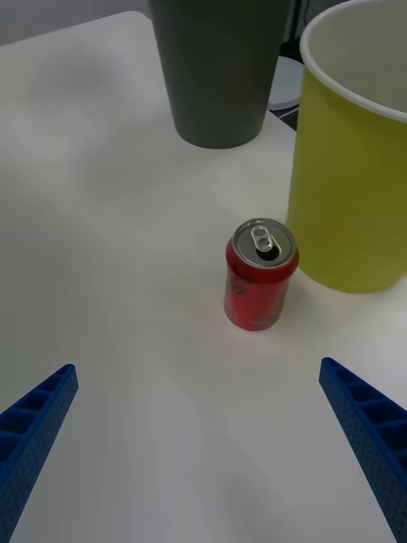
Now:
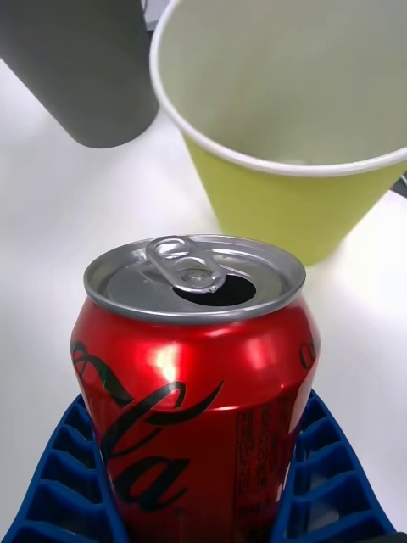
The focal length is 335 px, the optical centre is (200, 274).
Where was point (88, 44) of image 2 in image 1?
[236, 46]
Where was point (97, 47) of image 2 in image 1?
[241, 53]
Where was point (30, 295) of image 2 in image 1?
[94, 231]
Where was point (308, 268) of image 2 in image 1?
[361, 292]
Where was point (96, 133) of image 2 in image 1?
[203, 129]
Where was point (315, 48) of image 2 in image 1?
out of view
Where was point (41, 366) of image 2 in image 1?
[78, 290]
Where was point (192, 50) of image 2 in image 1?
[332, 54]
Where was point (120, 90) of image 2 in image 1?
[240, 97]
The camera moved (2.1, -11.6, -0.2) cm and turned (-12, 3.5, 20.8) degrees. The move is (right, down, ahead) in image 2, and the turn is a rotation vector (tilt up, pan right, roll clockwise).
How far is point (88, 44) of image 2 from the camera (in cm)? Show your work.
In image 1: (236, 46)
Lens distortion: too large to triangulate
Estimated depth ≈ 34.4 cm
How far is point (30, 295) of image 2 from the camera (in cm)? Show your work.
In image 1: (94, 231)
Lens distortion: small
Corrected for the turn = (94, 231) rotated by (12, -3.5, -20.8) degrees = (45, 204)
Shift in y = 204 - 295 = -91 px
Pixels from centre = 204 - 274 = -70 px
Depth = (focal length × move down - pixels from centre × move ahead) / shift = (335 × (-11.6) - (-70) × (-0.2)) / (-91) = (-3886 - 14) / (-91) = -3900 / (-91) = 42.9 cm
